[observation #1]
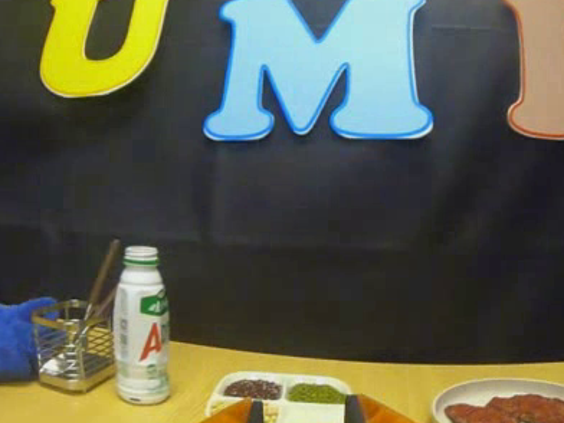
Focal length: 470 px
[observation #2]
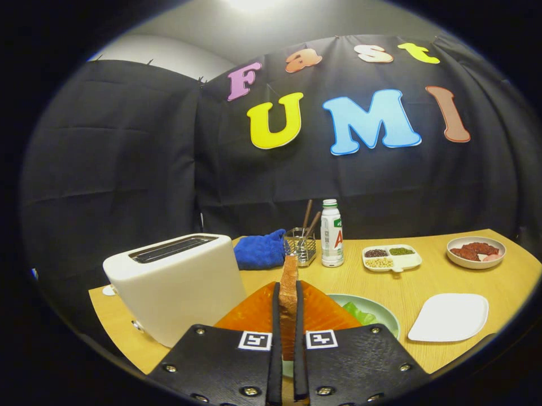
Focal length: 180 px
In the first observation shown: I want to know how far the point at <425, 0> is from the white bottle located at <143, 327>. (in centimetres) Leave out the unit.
68.8
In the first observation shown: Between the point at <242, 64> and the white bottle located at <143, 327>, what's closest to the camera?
white bottle located at <143, 327>
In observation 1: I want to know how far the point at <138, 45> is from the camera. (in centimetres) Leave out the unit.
78.2
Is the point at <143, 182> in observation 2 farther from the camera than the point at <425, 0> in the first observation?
yes
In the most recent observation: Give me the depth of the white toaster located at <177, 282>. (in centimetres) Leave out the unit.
20.2
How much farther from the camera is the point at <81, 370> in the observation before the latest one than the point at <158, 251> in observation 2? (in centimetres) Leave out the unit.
26.5
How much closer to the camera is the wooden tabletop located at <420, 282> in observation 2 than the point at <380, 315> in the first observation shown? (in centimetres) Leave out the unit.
41.8
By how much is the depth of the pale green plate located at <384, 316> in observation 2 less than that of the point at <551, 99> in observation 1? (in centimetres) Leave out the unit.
44.8
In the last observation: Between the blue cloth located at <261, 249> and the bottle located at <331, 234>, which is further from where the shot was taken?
blue cloth
